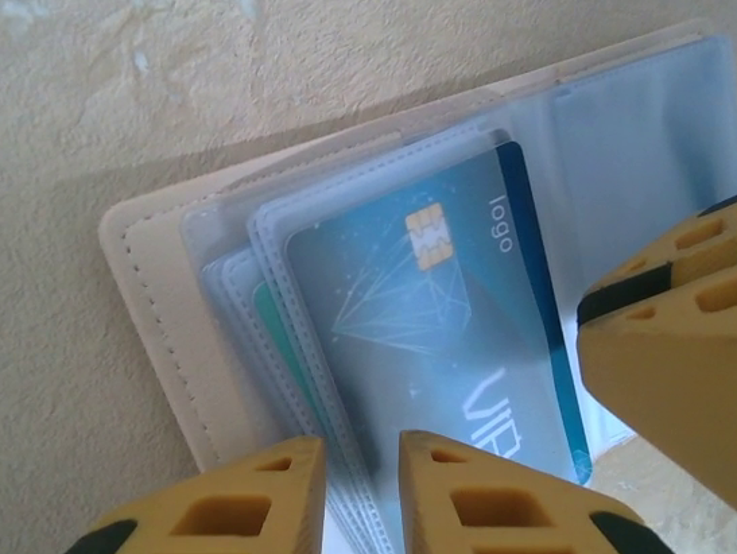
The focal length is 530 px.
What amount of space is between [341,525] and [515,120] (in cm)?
9.2

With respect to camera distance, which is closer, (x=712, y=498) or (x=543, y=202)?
(x=543, y=202)

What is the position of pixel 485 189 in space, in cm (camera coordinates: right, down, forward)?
(2.3, -1.7, 10.3)

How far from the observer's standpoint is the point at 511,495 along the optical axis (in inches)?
2.79

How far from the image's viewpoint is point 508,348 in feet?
0.372

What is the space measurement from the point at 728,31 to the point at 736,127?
29mm

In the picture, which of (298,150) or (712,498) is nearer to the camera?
(298,150)

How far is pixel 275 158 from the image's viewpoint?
0.315ft

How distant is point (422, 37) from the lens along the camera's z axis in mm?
107

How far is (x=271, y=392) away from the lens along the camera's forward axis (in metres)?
0.092

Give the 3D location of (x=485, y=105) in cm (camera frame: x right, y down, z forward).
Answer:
(2.6, -3.8, 11.6)

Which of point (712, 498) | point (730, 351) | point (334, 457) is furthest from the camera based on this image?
point (712, 498)

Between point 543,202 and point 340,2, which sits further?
point 543,202

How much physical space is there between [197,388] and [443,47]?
0.277 feet

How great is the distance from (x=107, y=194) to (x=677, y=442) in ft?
0.342

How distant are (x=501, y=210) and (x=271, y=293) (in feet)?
0.163

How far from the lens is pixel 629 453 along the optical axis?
16.1 cm

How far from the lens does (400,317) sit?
99mm

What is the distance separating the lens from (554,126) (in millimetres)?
121

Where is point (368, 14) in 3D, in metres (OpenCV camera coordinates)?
(0.000, -0.051, 0.101)

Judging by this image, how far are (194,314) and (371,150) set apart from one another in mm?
45

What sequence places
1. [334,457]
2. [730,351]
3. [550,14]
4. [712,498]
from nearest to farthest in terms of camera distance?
1. [730,351]
2. [334,457]
3. [550,14]
4. [712,498]

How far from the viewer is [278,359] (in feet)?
0.291
